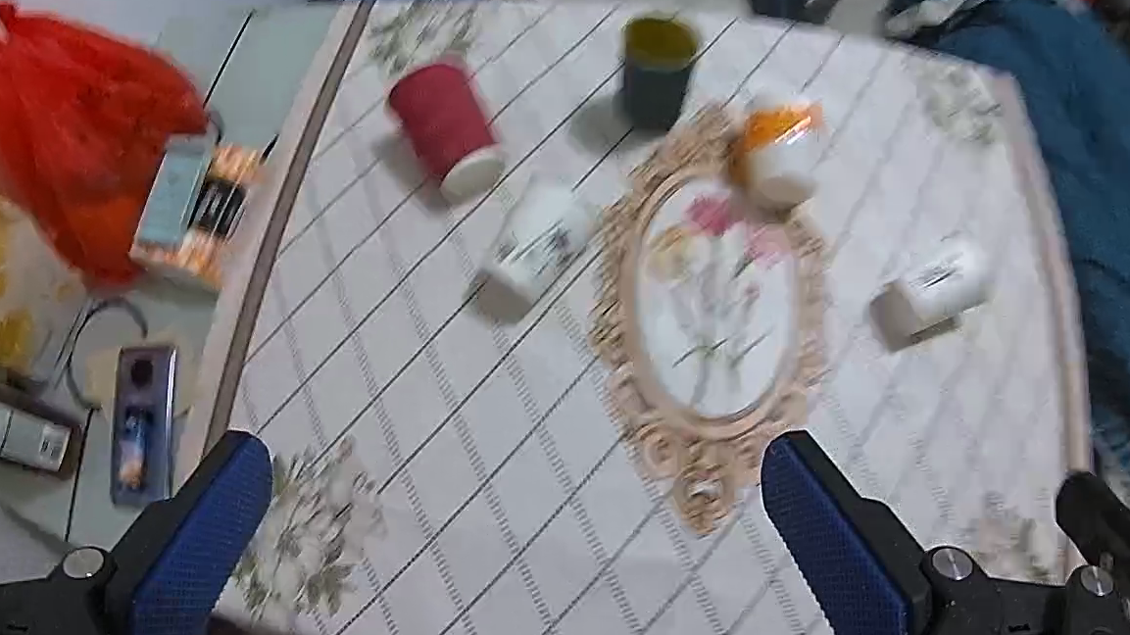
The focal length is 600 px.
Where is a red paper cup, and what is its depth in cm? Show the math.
Position in the image: (446, 125)
Opposite edges: (416, 69), (484, 191)
Apparent size = sqrt((484 - 416)^2 + (191 - 69)^2) = 140 px
True size: about 13.0 cm
Depth = focal length * true size / apparent size = 600 * 13.0 / 140 = 55.7 cm
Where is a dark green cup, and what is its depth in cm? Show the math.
Position in the image: (658, 42)
Opposite edges: (622, 69), (690, 74)
Apparent size = sqrt((690 - 622)^2 + (74 - 69)^2) = 68 px
True size: about 6.0 cm
Depth = focal length * true size / apparent size = 600 * 6.0 / 68 = 52.9 cm
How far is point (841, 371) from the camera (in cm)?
46.5
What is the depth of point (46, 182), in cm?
46.9
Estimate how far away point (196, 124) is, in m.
0.593
